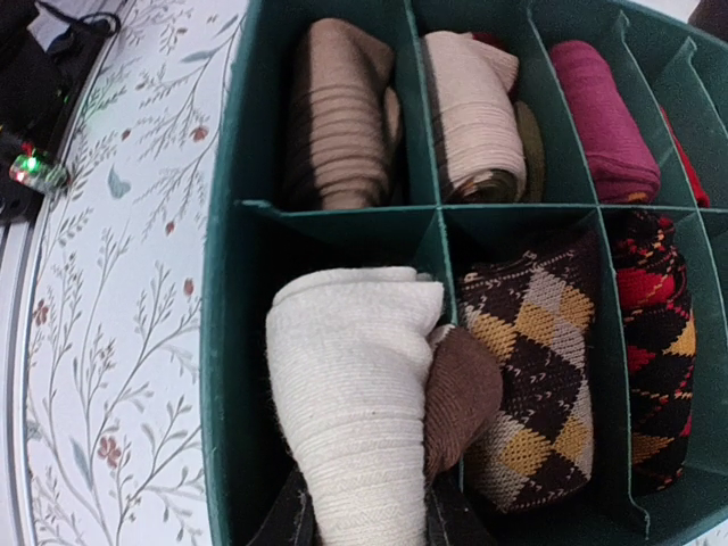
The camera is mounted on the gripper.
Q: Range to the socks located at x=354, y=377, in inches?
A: It's about 3.0 inches away.
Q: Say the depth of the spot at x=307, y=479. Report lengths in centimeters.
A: The depth is 6.9 centimeters.
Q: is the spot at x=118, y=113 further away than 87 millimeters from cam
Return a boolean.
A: true
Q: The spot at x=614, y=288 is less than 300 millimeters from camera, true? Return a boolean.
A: true
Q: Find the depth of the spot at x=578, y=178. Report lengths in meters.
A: It's about 0.131 meters away.
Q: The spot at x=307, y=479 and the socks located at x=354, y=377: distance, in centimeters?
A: The distance is about 2.3 centimeters.
